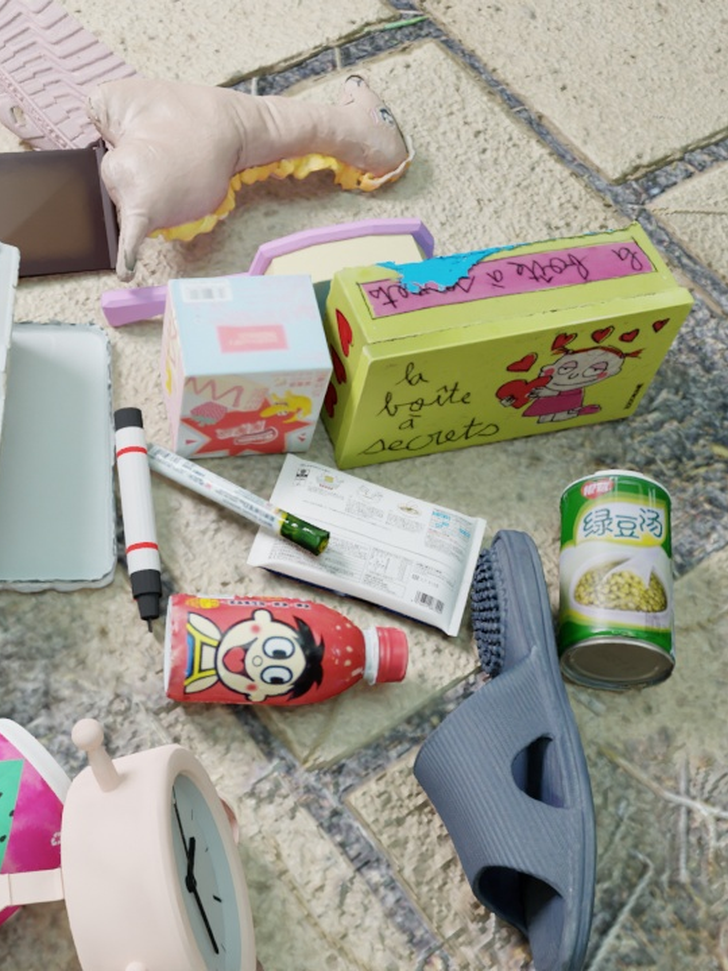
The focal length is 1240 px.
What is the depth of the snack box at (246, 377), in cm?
79.1
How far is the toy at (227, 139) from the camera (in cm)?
90.0
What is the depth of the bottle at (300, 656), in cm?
70.8
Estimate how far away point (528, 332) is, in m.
0.765
